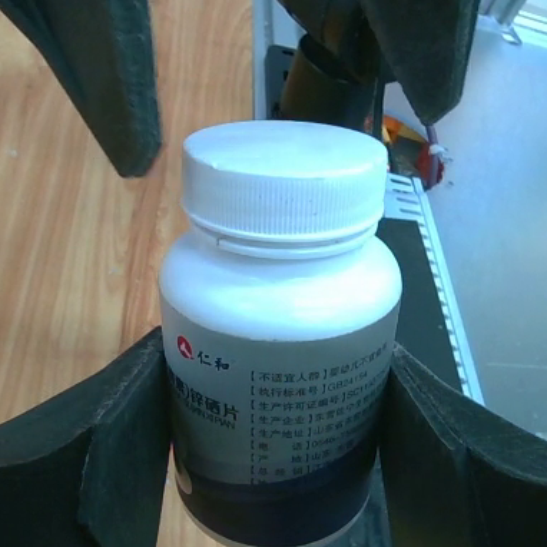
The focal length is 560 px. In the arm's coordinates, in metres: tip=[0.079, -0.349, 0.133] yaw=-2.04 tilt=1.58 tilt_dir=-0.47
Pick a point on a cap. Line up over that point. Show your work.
Cap: pixel (277, 179)
Where the gripper would land: (278, 346)
Offset right in the picture ≈ -0.016 m
Offset up in the picture ≈ -0.012 m (measured in the arm's xy plane; from this camera angle, the point appears above the landing spot)
Picture right, in the arm's axes = (cos(yaw), sin(yaw)) = (cos(-2.04), sin(-2.04)) = (-0.452, -0.892)
Picture up, in the arm's axes = (-sin(yaw), cos(yaw)) = (0.892, -0.452)
Move = offset right × picture right + offset up × picture up = -0.016 × (-0.452, -0.892) + (-0.012) × (0.892, -0.452) = (-0.003, 0.020) m
Target = tip + move = (0.079, -0.349) + (-0.003, 0.020) = (0.076, -0.329) m
Distance to move = √((-0.003)² + 0.020²) = 0.02022 m
Lined up to begin with (within 0.02 m)? 0.02022 ≥ 0.02, so no
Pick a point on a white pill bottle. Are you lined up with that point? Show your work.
White pill bottle: pixel (279, 279)
Where the gripper would land: (278, 346)
Offset right in the picture ≈ -0.012 m
Offset up in the picture ≈ -0.021 m (measured in the arm's xy plane; from this camera angle, the point appears above the landing spot)
Picture right, in the arm's axes = (cos(yaw), sin(yaw)) = (cos(-2.04), sin(-2.04)) = (-0.452, -0.892)
Picture up, in the arm's axes = (-sin(yaw), cos(yaw)) = (0.892, -0.452)
Move = offset right × picture right + offset up × picture up = -0.012 × (-0.452, -0.892) + (-0.021) × (0.892, -0.452) = (-0.013, 0.020) m
Target = tip + move = (0.079, -0.349) + (-0.013, 0.020) = (0.066, -0.329) m
Distance to move = √((-0.013)² + 0.020²) = 0.024 m
Lined up (within 0.02 m)? 0.024 ≥ 0.02, so no
